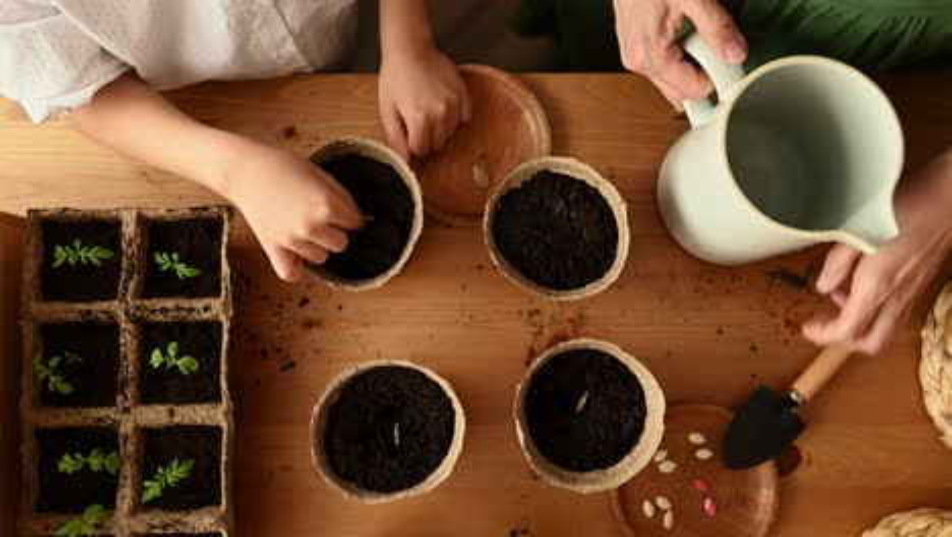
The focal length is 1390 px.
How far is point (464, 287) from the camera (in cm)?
85.9
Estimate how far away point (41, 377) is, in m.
0.827
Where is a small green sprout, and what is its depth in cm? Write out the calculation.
Pixel: (80, 255)
Edges: (53, 255), (114, 253)
Span in pixels = √((114 - 53)² + (255 - 253)²) = 61 px
Real span ≈ 3.7 cm
Distance from the camera = focal length × real span / span in pixels = 1390 × 3.7 / 61 = 84.3 cm
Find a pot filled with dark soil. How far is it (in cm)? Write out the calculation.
Pixel: (387, 432)
Edges: (312, 452), (462, 409)
Span in pixels = √((462 - 312)² + (452 - 409)²) = 156 px
Real span ≈ 9.3 cm
Distance from the camera = focal length × real span / span in pixels = 1390 × 9.3 / 156 = 82.9 cm
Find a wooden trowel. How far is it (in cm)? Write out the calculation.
Pixel: (778, 413)
Edges: (727, 464), (843, 348)
Span in pixels = √((843 - 727)² + (464 - 348)²) = 164 px
Real span ≈ 9.8 cm
Distance from the camera = focal length × real span / span in pixels = 1390 × 9.8 / 164 = 83.1 cm
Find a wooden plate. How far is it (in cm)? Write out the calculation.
Pixel: (483, 147)
Edges: (438, 218), (521, 84)
Span in pixels = √((521 - 438)² + (218 - 84)²) = 158 px
Real span ≈ 10.0 cm
Distance from the camera = focal length × real span / span in pixels = 1390 × 10.0 / 158 = 88.0 cm
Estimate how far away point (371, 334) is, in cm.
85.4
